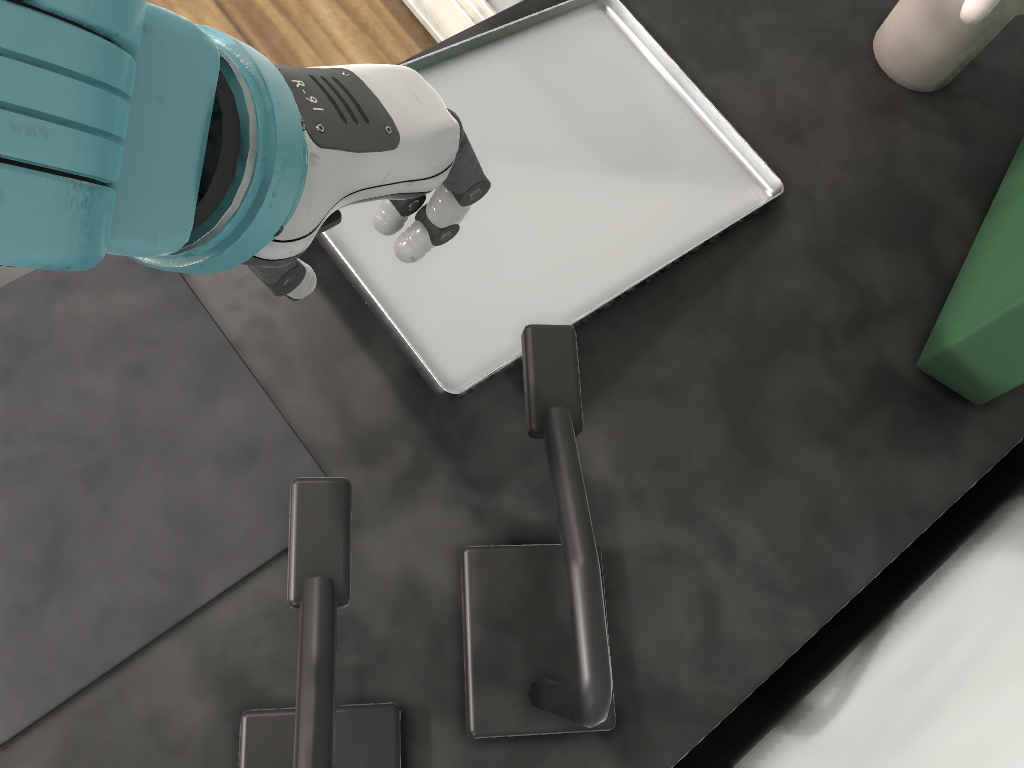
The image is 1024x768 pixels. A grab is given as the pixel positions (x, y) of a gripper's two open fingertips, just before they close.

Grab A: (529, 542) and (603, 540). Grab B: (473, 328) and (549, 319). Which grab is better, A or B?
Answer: A

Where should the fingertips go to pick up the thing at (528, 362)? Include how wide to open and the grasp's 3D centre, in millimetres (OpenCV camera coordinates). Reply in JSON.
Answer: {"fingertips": [[526, 521], [602, 511]], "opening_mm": 38, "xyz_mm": [25, 63, 437]}

